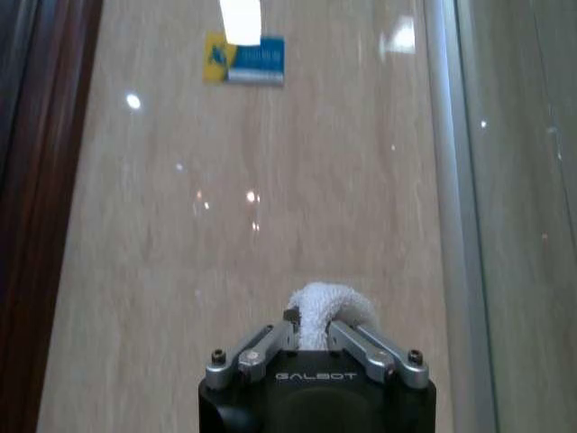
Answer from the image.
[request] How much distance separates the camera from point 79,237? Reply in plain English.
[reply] Looks like 37.2 cm.
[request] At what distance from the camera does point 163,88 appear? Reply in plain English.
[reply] About 41.7 cm.
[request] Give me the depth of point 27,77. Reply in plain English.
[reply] Somewhere near 40.2 cm.
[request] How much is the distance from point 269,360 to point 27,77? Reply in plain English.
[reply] I get 48.4 cm.
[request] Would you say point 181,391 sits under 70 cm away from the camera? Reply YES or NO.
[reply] YES
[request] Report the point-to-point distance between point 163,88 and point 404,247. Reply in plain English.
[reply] Roughly 37.5 cm in a straight line.
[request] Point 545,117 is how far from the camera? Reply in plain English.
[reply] The depth is 45.4 cm.
